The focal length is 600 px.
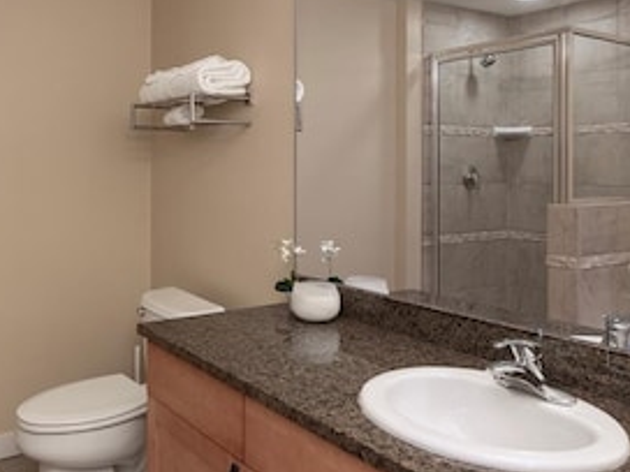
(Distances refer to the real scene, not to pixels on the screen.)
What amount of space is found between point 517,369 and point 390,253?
599mm

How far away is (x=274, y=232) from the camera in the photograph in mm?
2252

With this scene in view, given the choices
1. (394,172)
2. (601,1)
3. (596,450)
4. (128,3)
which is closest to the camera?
(596,450)

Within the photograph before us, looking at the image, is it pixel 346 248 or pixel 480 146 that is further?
pixel 346 248

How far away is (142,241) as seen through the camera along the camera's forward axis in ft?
9.52

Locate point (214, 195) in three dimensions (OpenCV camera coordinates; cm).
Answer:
(-45, -18, 252)

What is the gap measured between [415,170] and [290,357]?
0.67m

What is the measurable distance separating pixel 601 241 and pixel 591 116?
28cm

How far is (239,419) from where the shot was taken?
1422 mm

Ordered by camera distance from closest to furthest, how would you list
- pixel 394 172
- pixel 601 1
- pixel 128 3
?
pixel 601 1
pixel 394 172
pixel 128 3

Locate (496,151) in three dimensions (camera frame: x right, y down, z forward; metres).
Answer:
(0.43, -0.22, 1.70)

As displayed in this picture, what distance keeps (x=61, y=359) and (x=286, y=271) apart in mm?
1237

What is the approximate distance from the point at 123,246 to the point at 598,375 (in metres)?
2.05

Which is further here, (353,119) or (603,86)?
(353,119)

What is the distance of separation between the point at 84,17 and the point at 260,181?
4.04 ft

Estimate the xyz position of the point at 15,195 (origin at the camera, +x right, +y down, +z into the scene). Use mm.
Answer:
(-1346, -181, 2433)

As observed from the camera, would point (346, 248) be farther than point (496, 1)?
Yes

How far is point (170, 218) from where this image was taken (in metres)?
2.77

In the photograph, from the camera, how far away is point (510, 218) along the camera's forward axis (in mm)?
1683

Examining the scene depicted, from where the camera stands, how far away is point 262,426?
4.46ft

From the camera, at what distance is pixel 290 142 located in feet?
7.09

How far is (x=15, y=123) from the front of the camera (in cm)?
240

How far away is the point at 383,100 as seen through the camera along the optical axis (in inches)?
74.9
